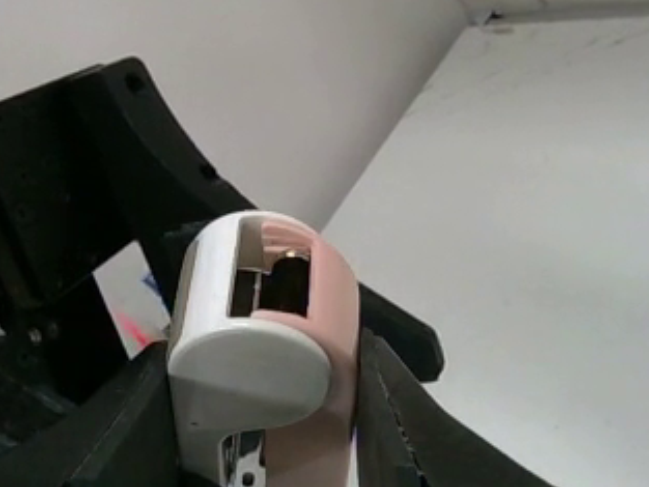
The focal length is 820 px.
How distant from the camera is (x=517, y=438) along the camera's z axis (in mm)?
537

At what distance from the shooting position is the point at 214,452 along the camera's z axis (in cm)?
13.8

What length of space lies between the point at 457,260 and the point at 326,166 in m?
0.221

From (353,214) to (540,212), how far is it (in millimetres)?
204

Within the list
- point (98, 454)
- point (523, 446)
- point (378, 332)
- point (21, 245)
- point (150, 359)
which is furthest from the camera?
point (523, 446)

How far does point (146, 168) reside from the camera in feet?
0.719

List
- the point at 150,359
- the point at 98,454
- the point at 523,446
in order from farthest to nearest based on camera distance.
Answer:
the point at 523,446
the point at 150,359
the point at 98,454

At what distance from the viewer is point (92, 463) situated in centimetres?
8.8

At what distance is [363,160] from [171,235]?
658 millimetres

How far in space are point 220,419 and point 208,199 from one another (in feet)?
0.314

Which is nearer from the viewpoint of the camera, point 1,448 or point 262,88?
point 1,448

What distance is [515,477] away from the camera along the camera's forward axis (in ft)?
0.276

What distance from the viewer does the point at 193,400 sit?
0.430 ft

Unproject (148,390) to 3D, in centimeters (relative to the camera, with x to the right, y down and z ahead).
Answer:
(-2.5, 2.1, 11.4)

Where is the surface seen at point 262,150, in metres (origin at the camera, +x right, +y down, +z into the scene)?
(-0.061, -0.091, 0.799)

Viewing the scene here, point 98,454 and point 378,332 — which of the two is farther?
point 378,332

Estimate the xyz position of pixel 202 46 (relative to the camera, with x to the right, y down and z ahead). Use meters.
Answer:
(-0.112, -0.180, 0.750)

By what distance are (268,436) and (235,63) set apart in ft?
2.188

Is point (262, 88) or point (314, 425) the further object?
point (262, 88)

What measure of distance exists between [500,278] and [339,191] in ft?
0.870

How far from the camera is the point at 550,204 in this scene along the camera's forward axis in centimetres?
64.9

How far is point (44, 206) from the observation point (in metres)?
0.202

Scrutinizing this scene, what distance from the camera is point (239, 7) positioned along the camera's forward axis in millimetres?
765
